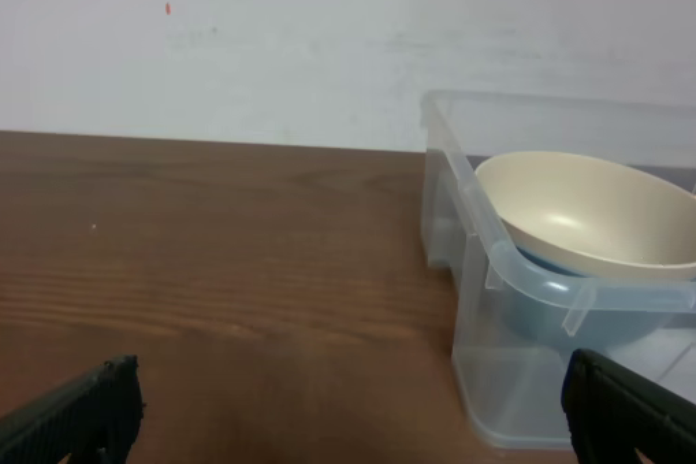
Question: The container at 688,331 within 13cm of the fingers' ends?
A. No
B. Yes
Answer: A

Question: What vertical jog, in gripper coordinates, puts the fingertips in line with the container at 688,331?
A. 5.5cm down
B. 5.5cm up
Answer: A

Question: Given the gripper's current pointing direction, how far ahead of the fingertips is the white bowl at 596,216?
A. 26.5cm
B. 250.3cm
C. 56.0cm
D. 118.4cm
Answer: A

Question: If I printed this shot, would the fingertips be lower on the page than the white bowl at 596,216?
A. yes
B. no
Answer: A

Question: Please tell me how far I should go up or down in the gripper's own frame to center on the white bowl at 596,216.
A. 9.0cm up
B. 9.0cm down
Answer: B

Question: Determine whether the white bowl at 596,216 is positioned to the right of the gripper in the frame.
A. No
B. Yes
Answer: B

